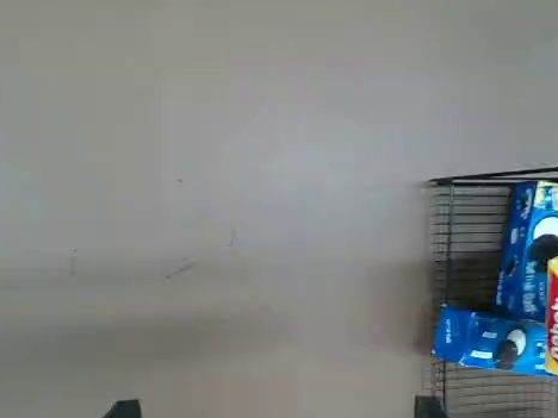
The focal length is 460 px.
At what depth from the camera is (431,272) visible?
60.8 centimetres

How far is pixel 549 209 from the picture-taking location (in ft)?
1.804

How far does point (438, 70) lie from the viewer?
60.6cm

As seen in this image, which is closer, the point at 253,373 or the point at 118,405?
the point at 118,405

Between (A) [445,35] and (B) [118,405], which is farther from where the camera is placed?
(A) [445,35]

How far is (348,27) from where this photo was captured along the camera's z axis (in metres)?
0.599

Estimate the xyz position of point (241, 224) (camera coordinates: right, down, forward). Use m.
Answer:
(-0.047, 0.021, 0.593)

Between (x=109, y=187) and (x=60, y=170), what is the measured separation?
60 millimetres

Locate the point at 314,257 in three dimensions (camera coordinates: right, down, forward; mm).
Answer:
(46, 64, 599)

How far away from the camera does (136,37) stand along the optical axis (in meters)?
0.585

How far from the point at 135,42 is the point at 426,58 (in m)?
0.367

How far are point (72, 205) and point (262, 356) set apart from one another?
30.5 cm

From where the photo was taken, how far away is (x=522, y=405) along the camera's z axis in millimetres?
614

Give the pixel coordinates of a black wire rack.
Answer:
(484, 411)

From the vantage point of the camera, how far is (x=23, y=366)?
22.78 inches

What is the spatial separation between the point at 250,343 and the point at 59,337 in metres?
0.238

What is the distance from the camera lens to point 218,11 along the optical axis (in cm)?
59.0
